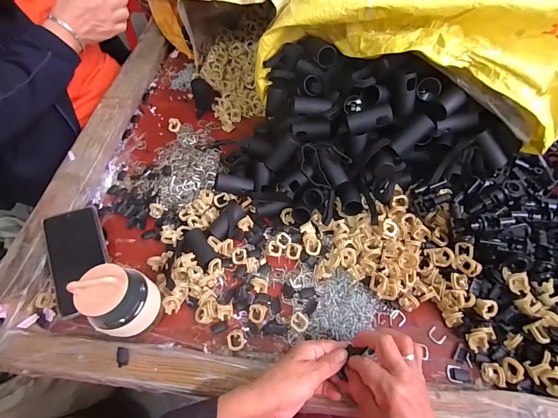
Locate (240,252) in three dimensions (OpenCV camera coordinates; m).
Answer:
(-0.059, 0.068, 0.476)

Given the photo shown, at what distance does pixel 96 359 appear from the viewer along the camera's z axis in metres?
0.39

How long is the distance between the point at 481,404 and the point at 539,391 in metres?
0.07

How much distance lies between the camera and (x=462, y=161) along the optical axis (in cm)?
44.3

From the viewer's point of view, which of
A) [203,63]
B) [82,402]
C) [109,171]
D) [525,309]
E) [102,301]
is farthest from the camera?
[82,402]

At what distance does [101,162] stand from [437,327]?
24.10 inches

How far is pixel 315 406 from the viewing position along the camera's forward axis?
0.36m

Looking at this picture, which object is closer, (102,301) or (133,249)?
(102,301)

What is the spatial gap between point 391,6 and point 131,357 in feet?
1.85

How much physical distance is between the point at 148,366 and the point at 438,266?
0.41m

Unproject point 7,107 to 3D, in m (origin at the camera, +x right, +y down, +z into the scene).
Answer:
(-0.452, -0.170, 0.507)

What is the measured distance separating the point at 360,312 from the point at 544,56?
42.2 centimetres

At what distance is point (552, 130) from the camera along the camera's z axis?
0.40m

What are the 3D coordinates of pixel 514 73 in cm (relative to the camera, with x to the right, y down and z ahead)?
(29.1, -16.8, 37.7)

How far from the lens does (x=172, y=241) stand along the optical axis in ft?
1.57

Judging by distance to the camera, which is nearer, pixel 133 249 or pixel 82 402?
pixel 133 249

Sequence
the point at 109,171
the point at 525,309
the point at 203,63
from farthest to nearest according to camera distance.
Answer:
the point at 203,63, the point at 109,171, the point at 525,309

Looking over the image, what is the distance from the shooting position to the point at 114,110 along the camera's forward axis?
2.011 ft

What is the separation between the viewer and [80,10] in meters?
0.53

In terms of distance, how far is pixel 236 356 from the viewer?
1.330 feet

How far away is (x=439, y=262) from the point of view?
429 millimetres

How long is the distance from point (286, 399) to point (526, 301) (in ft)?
1.08

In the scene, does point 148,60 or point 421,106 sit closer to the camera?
point 421,106
